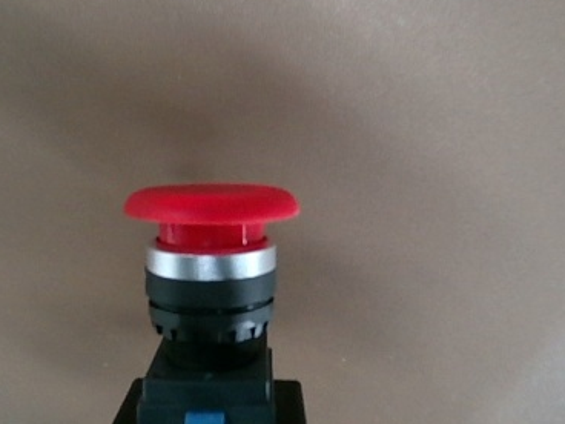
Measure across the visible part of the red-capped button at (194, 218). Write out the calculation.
Real span ≈ 3.7 cm
Edge pixels: (132, 218), (292, 218)
Span in pixels = 292 − 132 = 160 px
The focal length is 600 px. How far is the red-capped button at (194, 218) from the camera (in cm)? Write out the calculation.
Distance = focal length × real span ÷ span in pixels = 600 × 3.7 ÷ 160 = 13.9 cm
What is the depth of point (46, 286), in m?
0.217
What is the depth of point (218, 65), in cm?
19.3
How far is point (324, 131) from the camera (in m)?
0.200
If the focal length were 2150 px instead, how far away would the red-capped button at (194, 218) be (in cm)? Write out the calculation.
Distance = focal length × real span ÷ span in pixels = 2150 × 3.7 ÷ 160 = 49.7 cm
